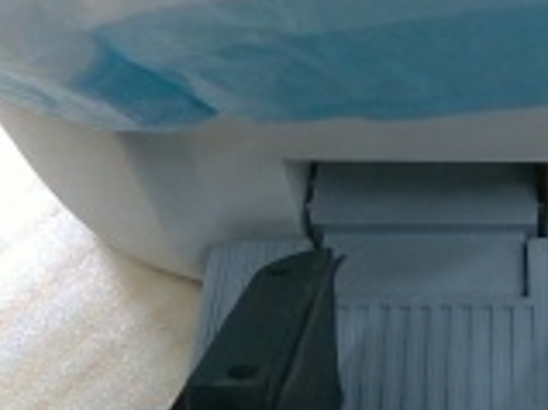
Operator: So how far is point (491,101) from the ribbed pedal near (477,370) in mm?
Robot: The 3D distance between point (491,101) and the ribbed pedal near (477,370) comes to 34mm.
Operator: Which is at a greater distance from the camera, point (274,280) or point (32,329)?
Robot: Comparing point (32,329) and point (274,280), the more distant object is point (32,329).
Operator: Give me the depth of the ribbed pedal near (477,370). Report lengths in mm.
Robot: By my estimate, the ribbed pedal near (477,370) is 91mm from the camera.
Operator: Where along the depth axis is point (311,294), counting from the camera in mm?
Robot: Looking through the camera, point (311,294) is about 86mm away.
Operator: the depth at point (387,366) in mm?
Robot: Measured from the camera, point (387,366) is 94mm away.
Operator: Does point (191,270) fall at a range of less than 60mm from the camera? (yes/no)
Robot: no
